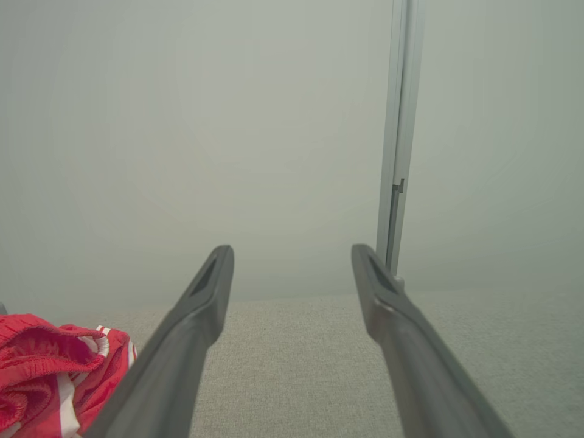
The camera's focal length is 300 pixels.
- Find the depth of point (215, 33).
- 0.575 meters
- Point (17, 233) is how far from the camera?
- 0.646 meters
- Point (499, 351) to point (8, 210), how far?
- 0.905 meters
